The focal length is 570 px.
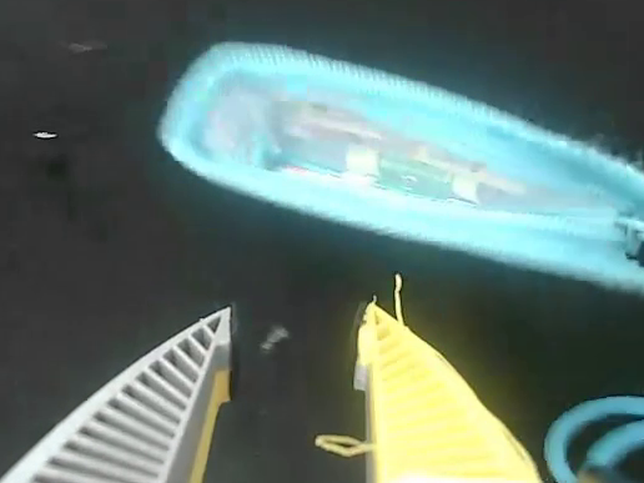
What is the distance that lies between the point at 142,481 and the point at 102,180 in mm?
282

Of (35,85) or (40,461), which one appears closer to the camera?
(40,461)

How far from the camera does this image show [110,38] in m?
0.364

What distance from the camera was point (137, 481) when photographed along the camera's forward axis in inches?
3.22

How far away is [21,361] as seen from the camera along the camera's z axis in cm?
30.0

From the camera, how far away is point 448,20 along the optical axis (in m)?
0.381

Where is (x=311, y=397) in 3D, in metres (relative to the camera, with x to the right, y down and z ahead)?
(-0.006, 0.083, 0.303)

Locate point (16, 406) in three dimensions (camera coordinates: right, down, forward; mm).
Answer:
(-160, 86, 293)

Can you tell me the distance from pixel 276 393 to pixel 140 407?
0.212 m

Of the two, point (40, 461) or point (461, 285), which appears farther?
point (461, 285)

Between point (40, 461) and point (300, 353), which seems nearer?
point (40, 461)

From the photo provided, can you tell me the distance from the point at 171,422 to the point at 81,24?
34.7cm

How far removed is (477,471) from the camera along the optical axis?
0.277ft

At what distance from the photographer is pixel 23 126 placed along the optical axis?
0.341m

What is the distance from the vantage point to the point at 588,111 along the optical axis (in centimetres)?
36.6

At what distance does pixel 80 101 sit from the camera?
348mm

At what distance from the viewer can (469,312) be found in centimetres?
29.3

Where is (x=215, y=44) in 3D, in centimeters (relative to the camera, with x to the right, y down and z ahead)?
(-7.0, -12.9, 36.6)

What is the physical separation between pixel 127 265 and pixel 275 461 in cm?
13.4

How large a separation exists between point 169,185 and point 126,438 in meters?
0.260

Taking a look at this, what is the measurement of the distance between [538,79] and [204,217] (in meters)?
0.230
